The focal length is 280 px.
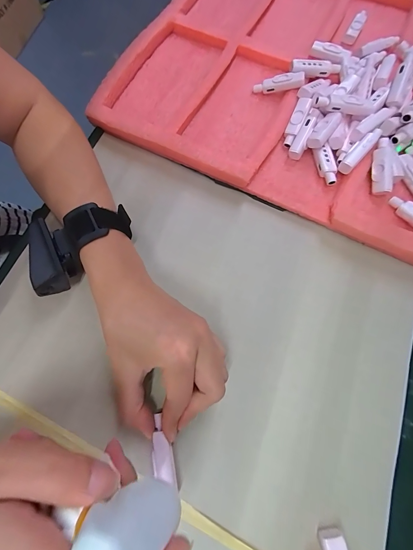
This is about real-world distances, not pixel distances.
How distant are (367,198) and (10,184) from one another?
1.721 ft

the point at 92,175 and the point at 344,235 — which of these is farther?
the point at 344,235

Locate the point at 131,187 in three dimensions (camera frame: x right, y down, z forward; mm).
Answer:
(-84, -100, 287)

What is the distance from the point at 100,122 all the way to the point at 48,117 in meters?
0.062

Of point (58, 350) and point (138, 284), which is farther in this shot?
point (58, 350)

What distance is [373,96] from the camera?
29.6 centimetres

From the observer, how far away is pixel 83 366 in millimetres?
255

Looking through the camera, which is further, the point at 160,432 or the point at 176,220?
the point at 176,220

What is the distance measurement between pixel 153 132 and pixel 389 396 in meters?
0.326

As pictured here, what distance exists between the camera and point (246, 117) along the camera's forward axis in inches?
11.97

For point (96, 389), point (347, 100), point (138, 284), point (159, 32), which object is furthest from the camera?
point (159, 32)

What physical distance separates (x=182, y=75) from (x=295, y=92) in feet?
0.460

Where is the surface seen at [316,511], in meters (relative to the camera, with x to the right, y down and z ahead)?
(0.078, 0.169, 0.245)

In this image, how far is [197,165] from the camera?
11.06 inches

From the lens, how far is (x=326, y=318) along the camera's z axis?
0.281 m

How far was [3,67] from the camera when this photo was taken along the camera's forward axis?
0.639 feet

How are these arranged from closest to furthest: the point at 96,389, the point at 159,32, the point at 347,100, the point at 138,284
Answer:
the point at 138,284 → the point at 96,389 → the point at 347,100 → the point at 159,32

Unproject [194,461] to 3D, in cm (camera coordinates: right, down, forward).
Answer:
(-1.2, 14.4, 24.8)

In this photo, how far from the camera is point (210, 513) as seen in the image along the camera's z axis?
0.780ft

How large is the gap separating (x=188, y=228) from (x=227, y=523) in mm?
236

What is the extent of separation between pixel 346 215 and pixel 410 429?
0.179m

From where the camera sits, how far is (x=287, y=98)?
0.303 metres

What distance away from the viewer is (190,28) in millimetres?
315
